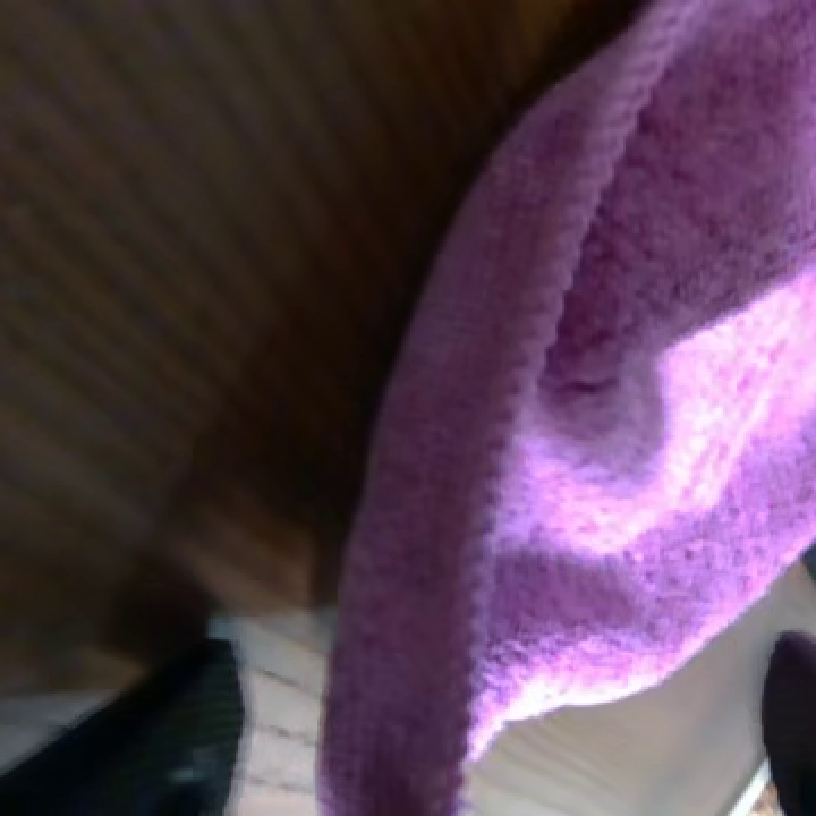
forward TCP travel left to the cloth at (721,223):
0.9 inches.
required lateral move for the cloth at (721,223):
Right.
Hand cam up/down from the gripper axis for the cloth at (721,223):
Up.
